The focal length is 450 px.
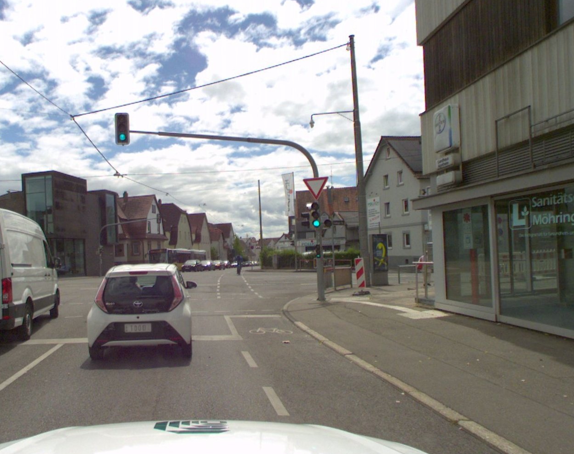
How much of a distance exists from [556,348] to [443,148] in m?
4.44

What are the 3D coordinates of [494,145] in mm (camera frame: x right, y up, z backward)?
(3451, 1374, -8984)

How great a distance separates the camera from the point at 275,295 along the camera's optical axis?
707 inches

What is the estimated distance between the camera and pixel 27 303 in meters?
8.11

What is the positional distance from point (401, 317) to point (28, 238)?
8.25 meters

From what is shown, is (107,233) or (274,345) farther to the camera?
(107,233)

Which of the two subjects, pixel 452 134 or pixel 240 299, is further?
pixel 240 299

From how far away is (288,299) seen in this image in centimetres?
1621

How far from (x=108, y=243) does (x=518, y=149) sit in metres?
45.6

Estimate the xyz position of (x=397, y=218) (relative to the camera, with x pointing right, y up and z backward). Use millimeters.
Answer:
(9876, 614, -46860)

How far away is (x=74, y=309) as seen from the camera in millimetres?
12936

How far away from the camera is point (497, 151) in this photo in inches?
360

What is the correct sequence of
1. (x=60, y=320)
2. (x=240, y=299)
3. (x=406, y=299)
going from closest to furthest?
(x=60, y=320) < (x=406, y=299) < (x=240, y=299)

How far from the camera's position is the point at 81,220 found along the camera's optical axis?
137 ft

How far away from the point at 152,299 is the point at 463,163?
23.1 feet

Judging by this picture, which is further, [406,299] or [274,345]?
[406,299]

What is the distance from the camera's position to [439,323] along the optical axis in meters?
9.45

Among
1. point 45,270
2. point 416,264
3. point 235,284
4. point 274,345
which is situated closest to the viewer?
point 274,345

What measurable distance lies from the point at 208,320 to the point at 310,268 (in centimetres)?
3409

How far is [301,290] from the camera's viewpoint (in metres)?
21.4

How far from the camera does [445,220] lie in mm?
10892

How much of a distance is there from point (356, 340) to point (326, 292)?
1043 cm

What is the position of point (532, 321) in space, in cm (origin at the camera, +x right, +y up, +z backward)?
(386, -157, -840)
